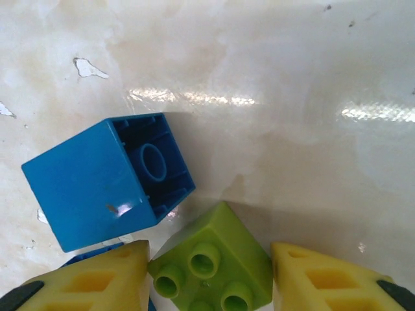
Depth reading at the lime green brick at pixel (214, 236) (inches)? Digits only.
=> 3
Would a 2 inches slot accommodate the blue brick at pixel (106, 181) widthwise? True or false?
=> True.
